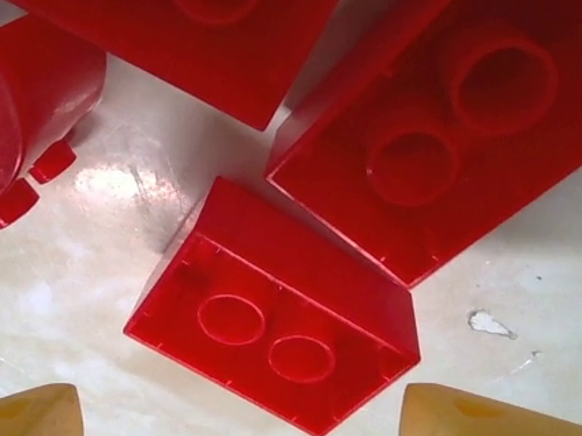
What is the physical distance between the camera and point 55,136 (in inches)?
3.44

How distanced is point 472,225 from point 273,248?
34 mm

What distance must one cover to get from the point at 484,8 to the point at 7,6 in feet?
0.269

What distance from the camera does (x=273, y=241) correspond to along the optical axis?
0.326 feet

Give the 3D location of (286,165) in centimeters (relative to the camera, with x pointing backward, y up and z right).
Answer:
(-8.1, 0.8, -0.1)

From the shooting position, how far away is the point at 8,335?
143 mm

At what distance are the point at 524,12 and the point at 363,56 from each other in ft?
0.071

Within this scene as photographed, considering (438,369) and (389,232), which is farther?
(438,369)

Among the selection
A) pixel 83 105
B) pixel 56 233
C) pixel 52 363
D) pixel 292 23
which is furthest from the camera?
pixel 52 363

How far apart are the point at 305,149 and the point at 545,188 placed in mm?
35

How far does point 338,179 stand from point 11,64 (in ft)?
0.162

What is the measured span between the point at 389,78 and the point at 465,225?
26mm

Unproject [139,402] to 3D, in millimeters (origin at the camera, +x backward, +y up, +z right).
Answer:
(-152, -53, -44)

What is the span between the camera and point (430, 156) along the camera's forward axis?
81mm

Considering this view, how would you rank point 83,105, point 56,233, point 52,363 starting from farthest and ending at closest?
point 52,363 → point 56,233 → point 83,105

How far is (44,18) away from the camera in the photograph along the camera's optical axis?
0.072m

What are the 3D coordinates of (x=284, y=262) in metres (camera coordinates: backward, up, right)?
(-0.096, -0.008, -0.001)

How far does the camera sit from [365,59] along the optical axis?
0.078m

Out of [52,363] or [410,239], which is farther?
[52,363]

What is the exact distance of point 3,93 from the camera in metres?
0.070

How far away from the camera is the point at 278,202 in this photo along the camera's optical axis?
0.365 ft

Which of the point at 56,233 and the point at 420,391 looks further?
the point at 56,233

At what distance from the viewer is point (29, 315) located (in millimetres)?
137
